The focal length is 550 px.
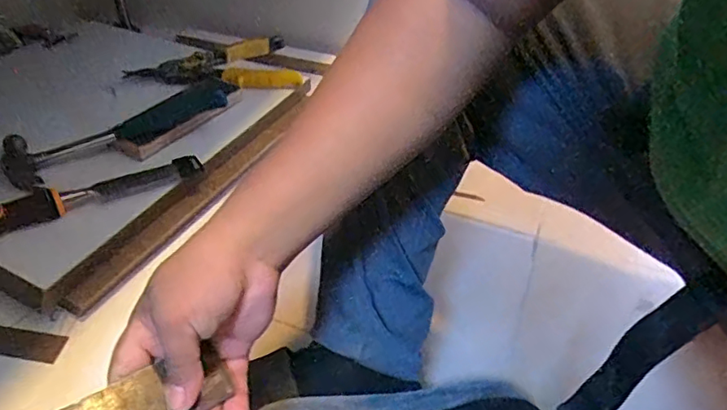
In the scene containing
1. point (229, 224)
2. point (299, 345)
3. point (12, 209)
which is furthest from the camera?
point (299, 345)

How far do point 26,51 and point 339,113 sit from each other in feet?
1.869

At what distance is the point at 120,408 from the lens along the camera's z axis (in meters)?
0.322

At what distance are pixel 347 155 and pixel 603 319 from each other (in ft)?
1.572

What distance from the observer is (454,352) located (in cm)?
65.7

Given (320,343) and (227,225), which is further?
(320,343)

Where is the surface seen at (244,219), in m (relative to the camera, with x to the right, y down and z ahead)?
(-0.077, 0.009, 0.348)

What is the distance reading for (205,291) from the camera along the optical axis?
1.079 ft

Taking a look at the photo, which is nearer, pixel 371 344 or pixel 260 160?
pixel 371 344

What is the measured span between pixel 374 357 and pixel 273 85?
1.246 ft

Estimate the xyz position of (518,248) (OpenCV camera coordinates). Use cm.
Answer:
(20.9, 5.9, 79.1)

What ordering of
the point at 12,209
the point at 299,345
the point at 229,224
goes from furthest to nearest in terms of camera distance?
the point at 299,345 → the point at 12,209 → the point at 229,224

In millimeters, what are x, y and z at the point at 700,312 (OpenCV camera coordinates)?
(193, 62, 346)

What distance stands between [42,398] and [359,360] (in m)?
0.269

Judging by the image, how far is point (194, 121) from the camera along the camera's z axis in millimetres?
610

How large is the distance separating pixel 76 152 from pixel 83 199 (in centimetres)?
8.1

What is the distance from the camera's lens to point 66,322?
17.98 inches

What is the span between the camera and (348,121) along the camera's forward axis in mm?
364

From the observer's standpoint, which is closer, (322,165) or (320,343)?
(322,165)

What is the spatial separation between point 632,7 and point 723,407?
37.0 centimetres

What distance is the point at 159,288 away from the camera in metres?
0.333

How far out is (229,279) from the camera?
13.21 inches

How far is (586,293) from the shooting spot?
2.410ft
